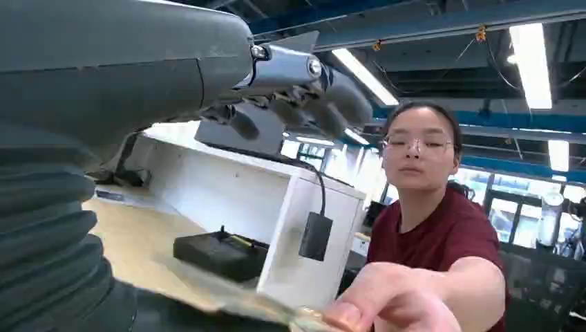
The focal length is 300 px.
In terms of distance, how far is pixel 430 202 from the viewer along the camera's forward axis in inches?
28.57

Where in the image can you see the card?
(221,294)
